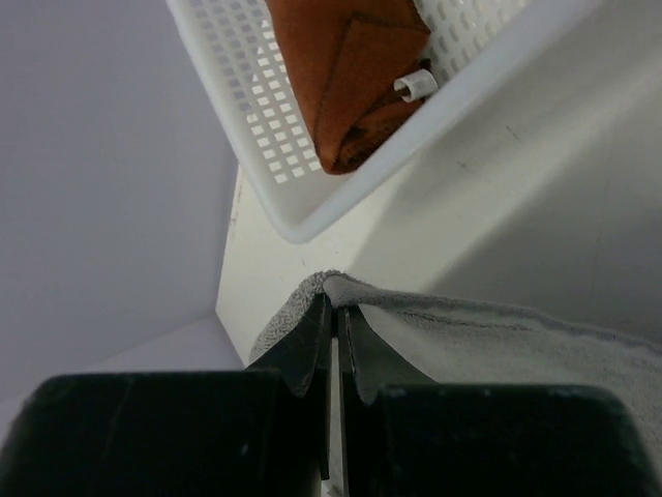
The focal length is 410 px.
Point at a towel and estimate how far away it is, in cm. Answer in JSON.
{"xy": [628, 364], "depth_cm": 21.9}
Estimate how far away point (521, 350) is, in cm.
24.1
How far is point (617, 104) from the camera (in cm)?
19.3
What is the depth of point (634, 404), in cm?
21.3
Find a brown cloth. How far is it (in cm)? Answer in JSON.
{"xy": [345, 49], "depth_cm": 23.4}
